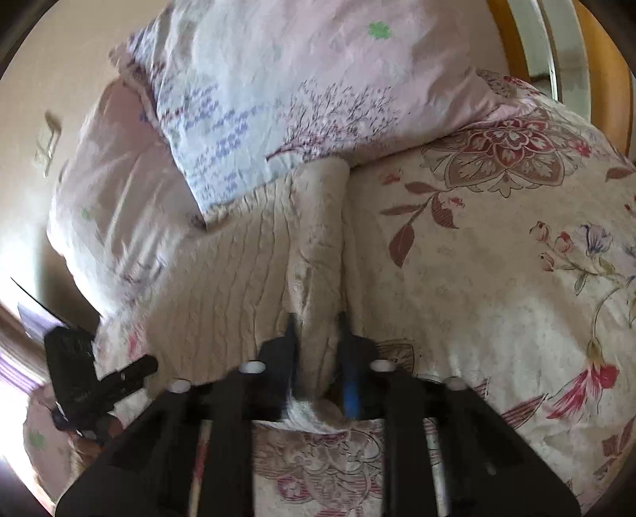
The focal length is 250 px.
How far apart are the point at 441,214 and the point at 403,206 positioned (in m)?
0.035

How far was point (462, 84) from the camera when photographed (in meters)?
0.166

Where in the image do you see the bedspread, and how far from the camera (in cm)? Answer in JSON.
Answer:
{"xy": [497, 278], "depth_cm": 12.0}

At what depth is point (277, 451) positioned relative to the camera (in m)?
0.124

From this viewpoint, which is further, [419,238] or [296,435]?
[419,238]

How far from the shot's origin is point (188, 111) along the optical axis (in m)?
0.226

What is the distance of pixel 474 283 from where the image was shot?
5.03 inches

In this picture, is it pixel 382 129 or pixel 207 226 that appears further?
pixel 207 226

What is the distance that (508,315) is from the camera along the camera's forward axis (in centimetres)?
10.5

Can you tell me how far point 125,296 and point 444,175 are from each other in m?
0.594

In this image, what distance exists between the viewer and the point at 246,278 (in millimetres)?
191

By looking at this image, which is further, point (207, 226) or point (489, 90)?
point (207, 226)

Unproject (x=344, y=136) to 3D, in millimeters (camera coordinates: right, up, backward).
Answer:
(26, 115, -209)

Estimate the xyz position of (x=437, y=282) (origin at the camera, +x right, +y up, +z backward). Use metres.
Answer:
(0.076, -0.015, -0.142)

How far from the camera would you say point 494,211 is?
143mm

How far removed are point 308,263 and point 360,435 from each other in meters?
0.106

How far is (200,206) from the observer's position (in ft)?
0.990

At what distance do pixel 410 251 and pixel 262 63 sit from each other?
22.0cm
